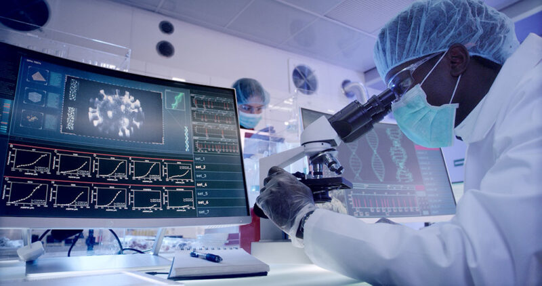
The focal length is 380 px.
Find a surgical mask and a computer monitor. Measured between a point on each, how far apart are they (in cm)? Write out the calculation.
Surgical mask: pixel (426, 116), depth ≈ 79.1 cm
Computer monitor: pixel (391, 176), depth ≈ 99.2 cm
Difference in the image plane ≈ 14.3 cm
Depth difference = 99.2 − 79.1 = 20.1 cm
Straight-line distance = √(difference in the image plane² + depth difference²) = √(14.3² + 20.1²) = 24.7 cm
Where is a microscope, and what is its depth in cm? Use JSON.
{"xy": [331, 139], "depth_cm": 65.4}
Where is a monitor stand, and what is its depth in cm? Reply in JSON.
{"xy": [99, 262], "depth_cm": 60.1}
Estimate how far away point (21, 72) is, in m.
0.57
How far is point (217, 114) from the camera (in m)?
0.73
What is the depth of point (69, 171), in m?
0.56
